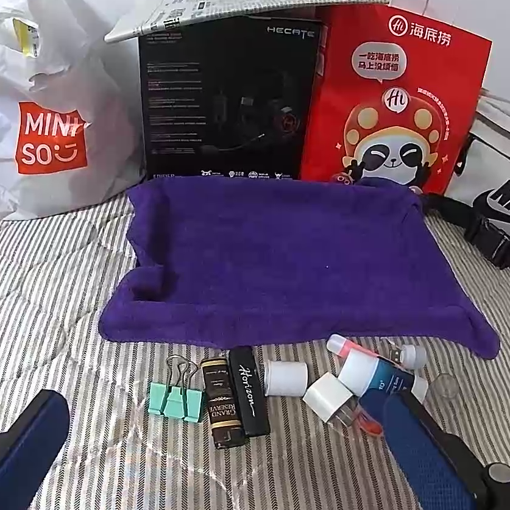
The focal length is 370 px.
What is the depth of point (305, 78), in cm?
39.3
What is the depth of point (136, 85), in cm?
41.3
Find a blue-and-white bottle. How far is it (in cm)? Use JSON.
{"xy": [379, 378], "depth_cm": 27.4}
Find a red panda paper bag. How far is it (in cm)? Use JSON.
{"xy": [392, 107], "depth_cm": 40.1}
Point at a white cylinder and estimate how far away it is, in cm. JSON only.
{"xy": [285, 378], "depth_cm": 28.3}
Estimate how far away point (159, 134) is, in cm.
44.3
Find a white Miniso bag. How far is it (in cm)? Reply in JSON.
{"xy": [38, 107], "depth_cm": 33.6}
